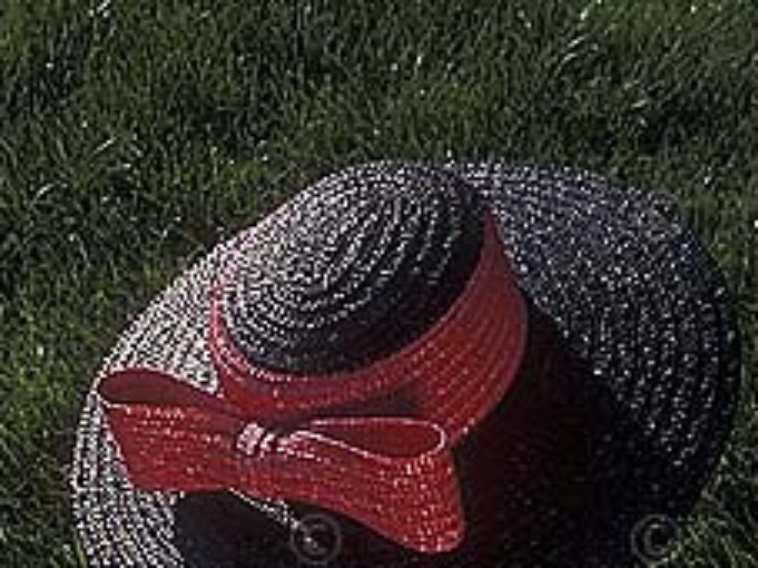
Which would the camera see as farther away: point (x=445, y=319) or point (x=202, y=71)?
A. point (x=202, y=71) B. point (x=445, y=319)
Answer: A. point (x=202, y=71)
Give an estimate of the distance between point (x=445, y=319) and the red ribbon bow at (x=335, y=419).
A. 3 centimeters B. 6 centimeters C. 11 centimeters
Answer: C. 11 centimeters
Depth check: which is nearer the camera, point (x=322, y=415) or point (x=495, y=5)?
A. point (x=322, y=415) B. point (x=495, y=5)
Answer: A. point (x=322, y=415)
camera to the large black hat at (x=405, y=422) distance pls
A. 140 centimeters B. 304 centimeters
Answer: B. 304 centimeters
Tell me how far it is between the large black hat at (x=405, y=422) and point (x=322, y=415).
A. 4 centimeters B. 6 centimeters
Answer: B. 6 centimeters
What's the 3D distance point (x=202, y=71) to point (x=495, y=5)?
A. 19 centimeters B. 29 centimeters
Answer: B. 29 centimeters
What distance is the red ribbon bow at (x=335, y=419) from the camera at?
A. 590 centimeters B. 157 centimeters C. 305 centimeters
Answer: C. 305 centimeters
